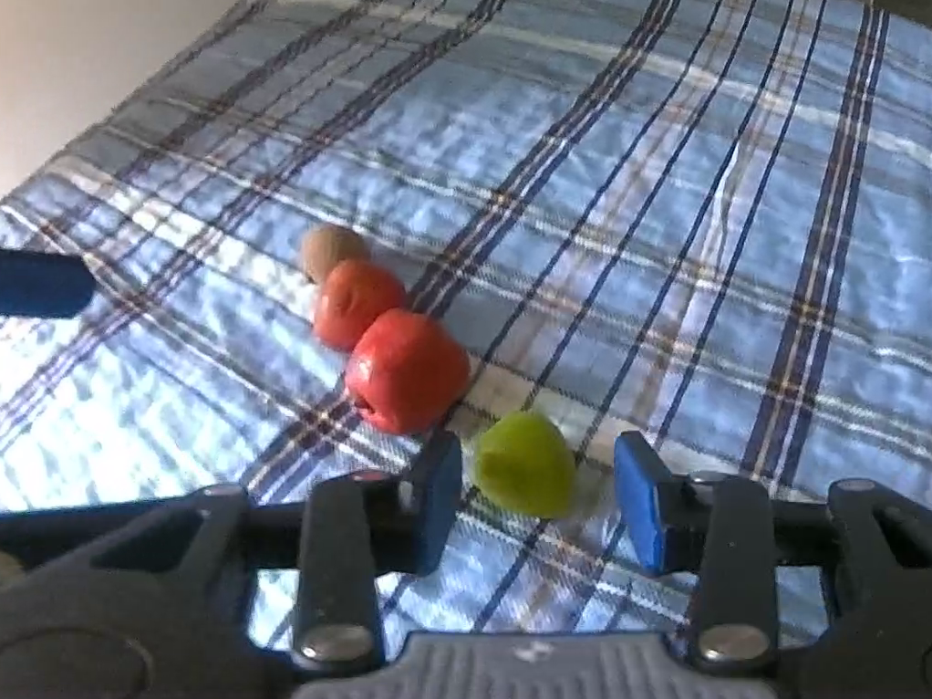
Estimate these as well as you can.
teleop here, will the green fruit seen at [523, 460] fit between the pads at 1 centimetre open? (yes/no)
=> No
Tell me the distance between the camera and the green fruit seen at [523, 460]. (Unit: centimeters) Round it.
=> 16 centimetres
Let me know the depth of the small brown fruit seen at [326, 245]. (Unit: centimeters) Round it.
=> 23 centimetres
how far apart the green fruit seen at [523, 460] and the small brown fruit seen at [326, 245]
(Unit: centimeters) Round it.
=> 11 centimetres
